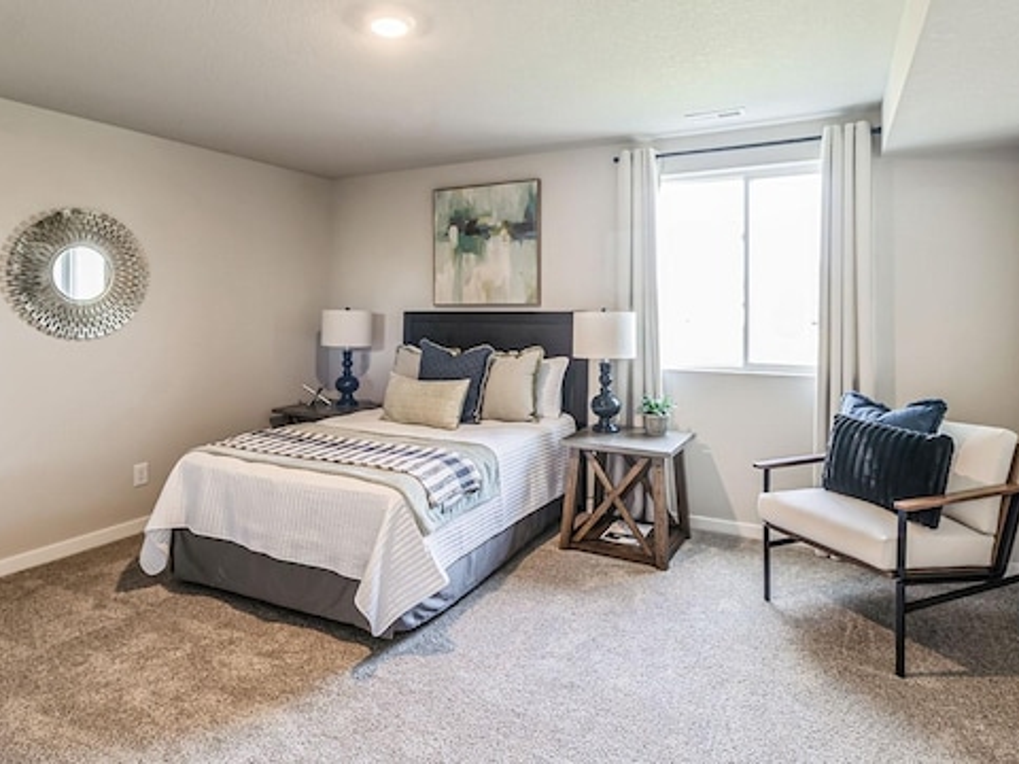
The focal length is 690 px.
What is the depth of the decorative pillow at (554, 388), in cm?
416.4
